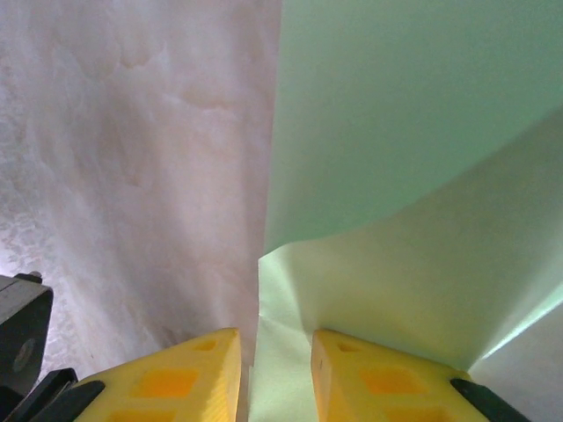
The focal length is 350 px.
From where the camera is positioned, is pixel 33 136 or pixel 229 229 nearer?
pixel 229 229

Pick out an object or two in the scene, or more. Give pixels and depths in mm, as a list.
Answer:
- paper (397, 132): 64 mm

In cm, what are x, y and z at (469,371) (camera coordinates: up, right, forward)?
(-3.1, 3.8, 6.8)

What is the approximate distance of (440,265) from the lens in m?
0.066

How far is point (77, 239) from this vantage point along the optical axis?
0.206 metres

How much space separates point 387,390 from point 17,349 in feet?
0.370

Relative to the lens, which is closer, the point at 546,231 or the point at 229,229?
the point at 546,231

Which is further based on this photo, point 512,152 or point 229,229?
point 229,229

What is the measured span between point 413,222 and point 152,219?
10.4 cm

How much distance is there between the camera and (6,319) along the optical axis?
0.098m

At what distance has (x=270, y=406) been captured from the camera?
11.1 centimetres

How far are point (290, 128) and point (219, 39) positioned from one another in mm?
32

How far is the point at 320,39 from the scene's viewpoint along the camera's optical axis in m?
0.070

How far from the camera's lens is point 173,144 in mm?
114

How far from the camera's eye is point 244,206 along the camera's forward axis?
3.89 inches

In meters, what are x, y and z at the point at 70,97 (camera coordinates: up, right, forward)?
(0.054, -0.098, 0.158)

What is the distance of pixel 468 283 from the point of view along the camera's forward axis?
0.209 feet
